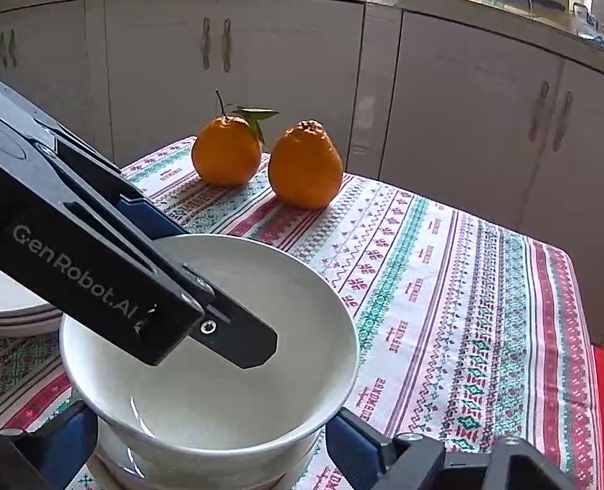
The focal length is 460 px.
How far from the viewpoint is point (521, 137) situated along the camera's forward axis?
0.989 m

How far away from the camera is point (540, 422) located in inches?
11.41

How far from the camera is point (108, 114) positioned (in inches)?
52.77

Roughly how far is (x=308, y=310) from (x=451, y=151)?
0.992m

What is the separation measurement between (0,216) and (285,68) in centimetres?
112.2

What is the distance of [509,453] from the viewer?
83 mm

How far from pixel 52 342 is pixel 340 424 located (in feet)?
0.802

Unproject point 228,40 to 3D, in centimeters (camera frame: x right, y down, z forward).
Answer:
(-16.9, -54.0, 111.5)

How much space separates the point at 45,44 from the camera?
4.178ft

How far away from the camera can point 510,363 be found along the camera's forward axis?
343 millimetres

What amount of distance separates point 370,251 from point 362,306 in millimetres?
93

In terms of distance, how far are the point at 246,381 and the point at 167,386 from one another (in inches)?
1.29

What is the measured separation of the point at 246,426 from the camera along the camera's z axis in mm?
170

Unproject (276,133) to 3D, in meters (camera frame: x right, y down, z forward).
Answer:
(-0.062, -0.297, 1.202)

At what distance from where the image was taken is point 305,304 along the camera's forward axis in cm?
18.6

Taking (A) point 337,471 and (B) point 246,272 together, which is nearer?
(B) point 246,272

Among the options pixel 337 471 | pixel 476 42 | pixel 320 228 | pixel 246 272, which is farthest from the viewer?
pixel 476 42

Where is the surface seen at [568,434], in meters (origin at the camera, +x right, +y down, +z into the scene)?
(0.207, 0.129, 0.282)

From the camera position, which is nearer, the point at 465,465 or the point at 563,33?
the point at 465,465

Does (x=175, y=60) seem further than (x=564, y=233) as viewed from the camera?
Yes

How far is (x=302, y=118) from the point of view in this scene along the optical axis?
3.814ft

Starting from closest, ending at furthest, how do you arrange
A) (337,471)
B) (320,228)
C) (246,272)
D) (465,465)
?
(465,465) < (246,272) < (337,471) < (320,228)

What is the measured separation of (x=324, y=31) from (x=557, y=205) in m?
0.698
